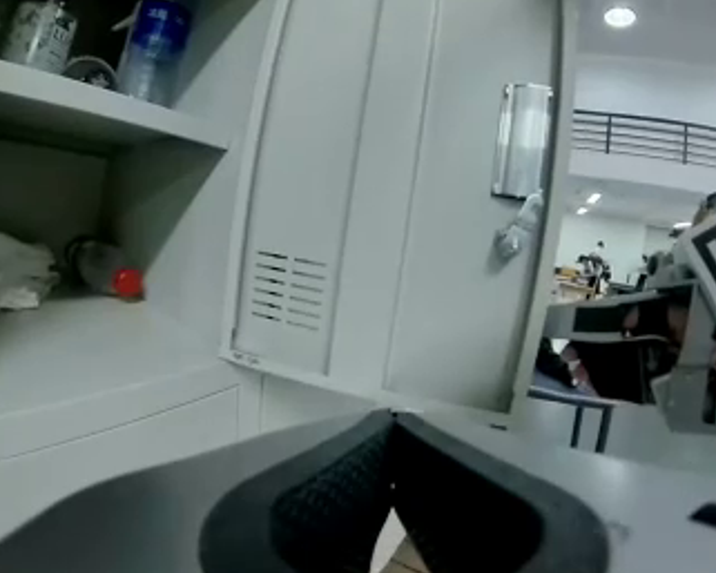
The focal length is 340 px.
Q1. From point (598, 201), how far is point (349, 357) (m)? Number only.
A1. 7.028

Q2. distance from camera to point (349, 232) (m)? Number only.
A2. 0.263

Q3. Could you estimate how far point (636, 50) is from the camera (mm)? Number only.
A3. 4152

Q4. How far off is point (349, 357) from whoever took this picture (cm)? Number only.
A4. 27.5

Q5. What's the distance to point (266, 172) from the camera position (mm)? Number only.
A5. 285

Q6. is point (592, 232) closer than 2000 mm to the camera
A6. No.

